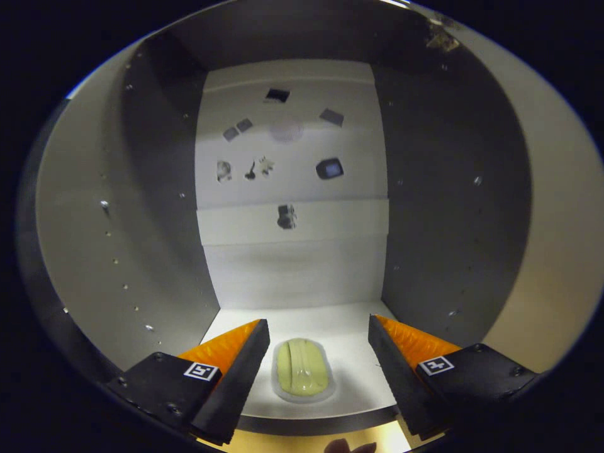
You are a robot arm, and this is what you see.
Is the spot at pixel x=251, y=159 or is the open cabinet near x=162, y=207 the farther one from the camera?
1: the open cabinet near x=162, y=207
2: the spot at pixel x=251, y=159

2

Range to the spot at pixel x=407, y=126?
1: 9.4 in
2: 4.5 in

1

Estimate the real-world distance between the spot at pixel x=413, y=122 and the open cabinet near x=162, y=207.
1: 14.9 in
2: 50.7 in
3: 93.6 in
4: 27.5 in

1

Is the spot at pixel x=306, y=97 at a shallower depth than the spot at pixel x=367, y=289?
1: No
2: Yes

2

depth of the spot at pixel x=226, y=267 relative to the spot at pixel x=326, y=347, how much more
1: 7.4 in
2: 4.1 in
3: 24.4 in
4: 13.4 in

2

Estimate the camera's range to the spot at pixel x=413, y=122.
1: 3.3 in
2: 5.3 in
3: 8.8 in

3

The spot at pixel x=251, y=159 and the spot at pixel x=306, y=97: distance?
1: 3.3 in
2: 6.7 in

2

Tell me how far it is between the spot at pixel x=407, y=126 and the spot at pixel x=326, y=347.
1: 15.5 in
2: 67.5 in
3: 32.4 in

1

